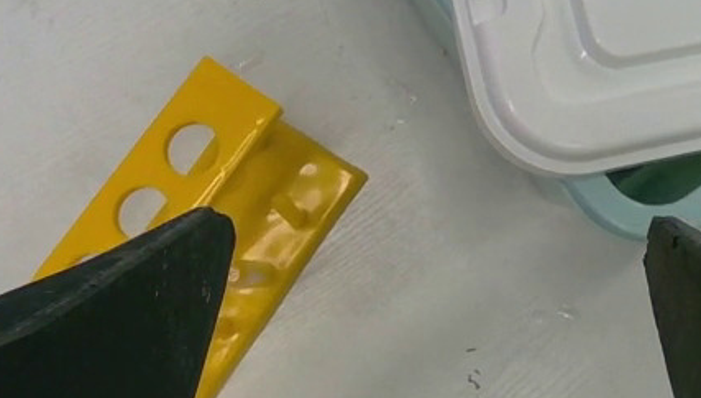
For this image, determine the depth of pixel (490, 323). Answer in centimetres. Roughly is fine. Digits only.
37

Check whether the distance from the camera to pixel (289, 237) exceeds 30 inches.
No

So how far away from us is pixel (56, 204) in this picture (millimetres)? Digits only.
391

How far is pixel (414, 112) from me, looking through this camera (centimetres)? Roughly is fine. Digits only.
39

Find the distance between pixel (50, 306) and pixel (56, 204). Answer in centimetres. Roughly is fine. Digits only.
31

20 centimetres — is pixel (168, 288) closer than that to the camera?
Yes

